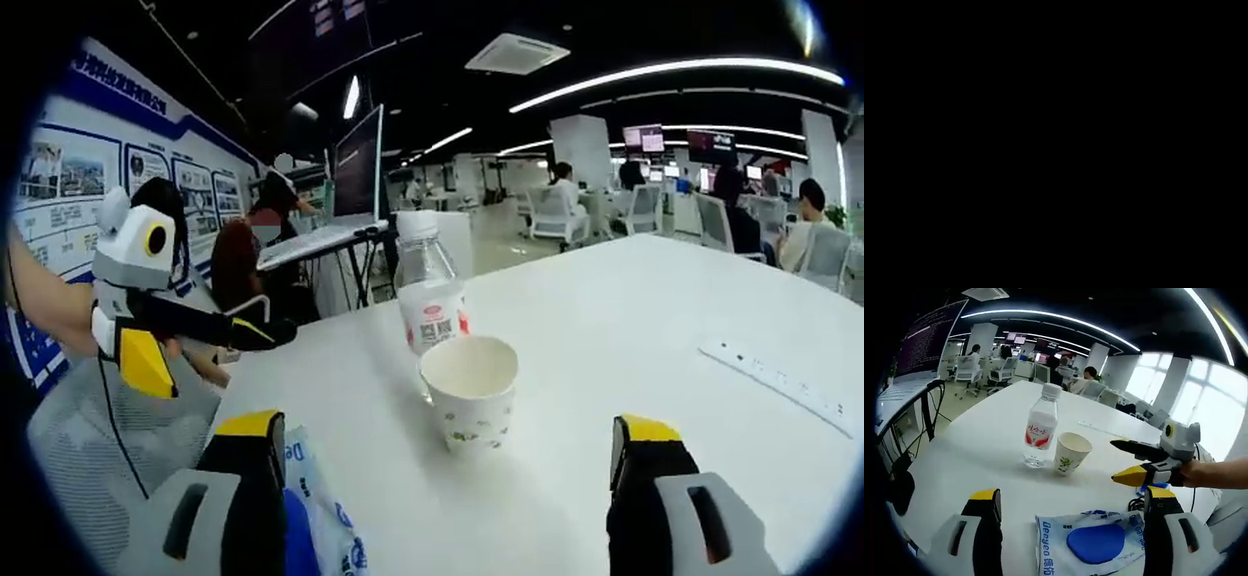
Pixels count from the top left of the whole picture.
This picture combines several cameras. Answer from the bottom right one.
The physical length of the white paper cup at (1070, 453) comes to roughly 95 millimetres.
